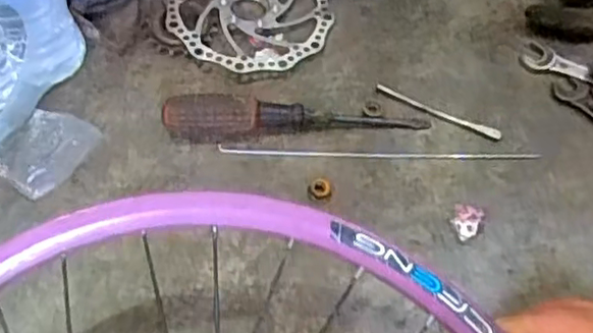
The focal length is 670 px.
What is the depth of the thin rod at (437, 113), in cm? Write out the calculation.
Edges: (375, 88), (501, 137)
Physical span across the line of sight ≈ 11.2 cm
Span in the image = sqrt((501 - 375)^2 + (137 - 88)^2) = 135 px
Distance = focal length * physical span / span in the image = 670 * 11.2 / 135 = 55.6 cm
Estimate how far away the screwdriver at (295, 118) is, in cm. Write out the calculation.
Edges: (162, 121), (429, 121)
Physical span across the line of sight ≈ 21.5 cm
Span in the image = 429 - 162 = 267 px
Distance = focal length * physical span / span in the image = 670 * 21.5 / 267 = 54.0 cm
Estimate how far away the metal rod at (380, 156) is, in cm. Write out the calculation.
Edges: (218, 150), (539, 158)
Physical span across the line of sight ≈ 25.7 cm
Span in the image = sqrt((539 - 218)^2 + (158 - 150)^2) = 321 px
Distance = focal length * physical span / span in the image = 670 * 25.7 / 321 = 53.6 cm
